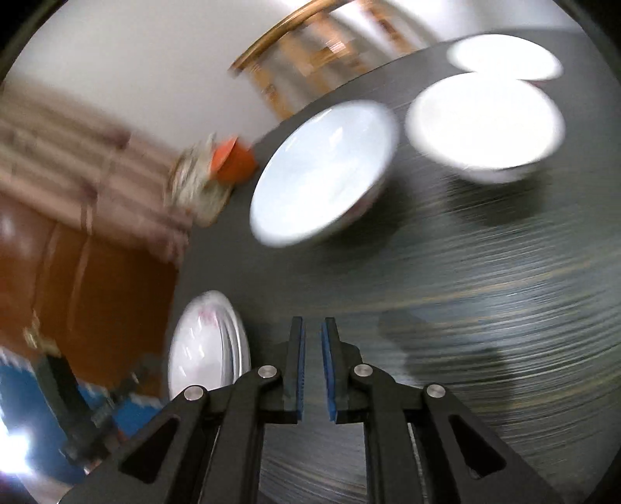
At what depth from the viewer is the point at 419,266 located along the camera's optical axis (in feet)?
0.53

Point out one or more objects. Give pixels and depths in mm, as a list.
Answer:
- plates (206, 345): 282 mm
- large white bowl (321, 175): 238 mm

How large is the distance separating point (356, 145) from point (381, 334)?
171 millimetres

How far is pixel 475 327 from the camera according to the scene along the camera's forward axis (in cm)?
12.0

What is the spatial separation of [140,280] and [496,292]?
1072 millimetres

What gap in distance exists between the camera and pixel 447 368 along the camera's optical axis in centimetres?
12.3

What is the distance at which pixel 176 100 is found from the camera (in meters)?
0.54

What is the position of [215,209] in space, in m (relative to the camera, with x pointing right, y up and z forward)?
(-0.178, 0.098, 0.434)

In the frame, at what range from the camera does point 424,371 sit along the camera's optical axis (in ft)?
0.43

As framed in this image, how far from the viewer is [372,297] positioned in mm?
179

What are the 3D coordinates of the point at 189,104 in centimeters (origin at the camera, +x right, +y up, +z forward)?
(-36.8, 48.8, 56.7)

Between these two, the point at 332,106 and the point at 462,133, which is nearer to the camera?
the point at 462,133

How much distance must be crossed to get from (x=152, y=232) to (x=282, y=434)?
0.81m

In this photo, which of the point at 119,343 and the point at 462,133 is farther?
the point at 119,343

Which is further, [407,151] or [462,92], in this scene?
[407,151]

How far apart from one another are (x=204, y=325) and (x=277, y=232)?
7.00 inches

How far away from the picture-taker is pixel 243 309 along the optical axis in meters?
0.28

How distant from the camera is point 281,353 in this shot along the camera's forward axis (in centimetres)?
9.2
